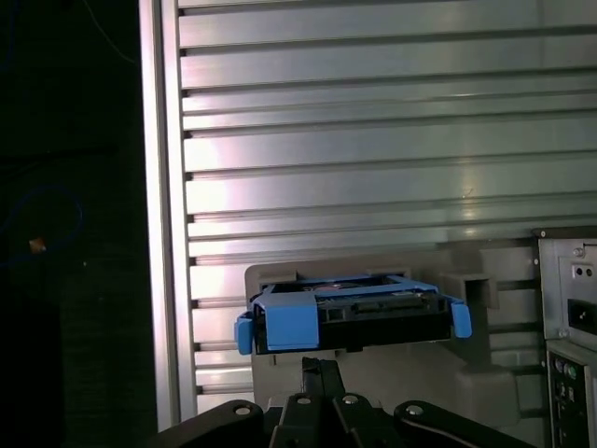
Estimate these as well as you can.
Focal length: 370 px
[request] Depth of the disk at [350, 318] from the viewer?
[reply] 7.4 in
[request] How far is the point at [456, 428] from where the picture was taken?
[reply] 3.8 in
[request] Compute the depth of the point at [483, 268] in camera coordinates.
[reply] 13.5 in
[request] What distance is the point at [561, 353] from the camera at?
[reply] 12.3 in
[request] distance from camera to the point at [48, 263]?
[reply] 46.4 in
